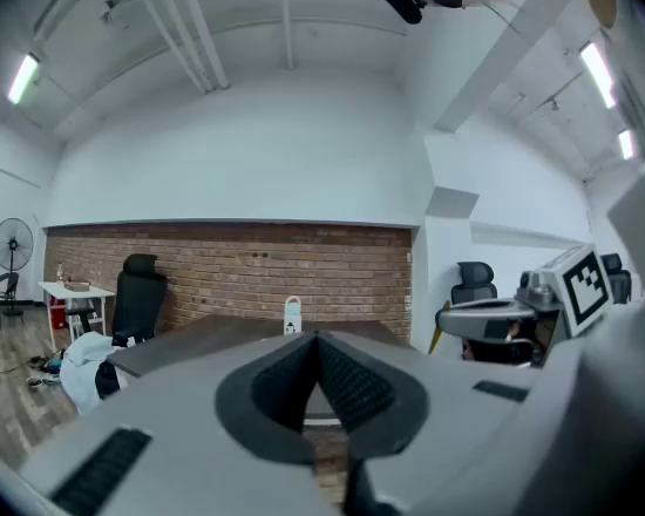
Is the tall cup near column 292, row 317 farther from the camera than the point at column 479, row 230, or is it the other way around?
point at column 479, row 230
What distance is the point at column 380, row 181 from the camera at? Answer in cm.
114.2
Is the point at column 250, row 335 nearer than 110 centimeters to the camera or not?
yep
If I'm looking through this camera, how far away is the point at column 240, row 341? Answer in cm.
75.6
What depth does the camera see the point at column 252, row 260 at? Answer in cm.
119.1
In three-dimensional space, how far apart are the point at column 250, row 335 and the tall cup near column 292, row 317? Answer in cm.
25.1
